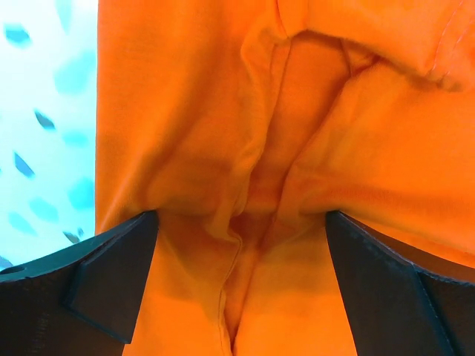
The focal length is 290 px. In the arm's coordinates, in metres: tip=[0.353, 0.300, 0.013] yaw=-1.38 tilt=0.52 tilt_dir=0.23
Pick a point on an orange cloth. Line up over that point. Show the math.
Orange cloth: at (254, 116)
Where the gripper would land: (240, 217)
Gap right in the image ≈ 0.007 m
Gap up in the image ≈ 0.053 m
Image right, in the arm's axes = (cos(yaw), sin(yaw)) = (cos(-1.38), sin(-1.38)) = (0.190, -0.982)
Image up, in the arm's axes = (-sin(yaw), cos(yaw)) = (0.982, 0.190)
Move = gap right * image right + gap up * image up = 0.007 * (0.190, -0.982) + 0.053 * (0.982, 0.190) = (0.053, 0.003) m
Target = tip + move = (0.353, 0.300) + (0.053, 0.003) = (0.406, 0.303) m
Length of the move = sqrt(0.053^2 + 0.003^2) = 0.053 m
Already lined up (within 0.02 m)? 0.053 >= 0.02, so no
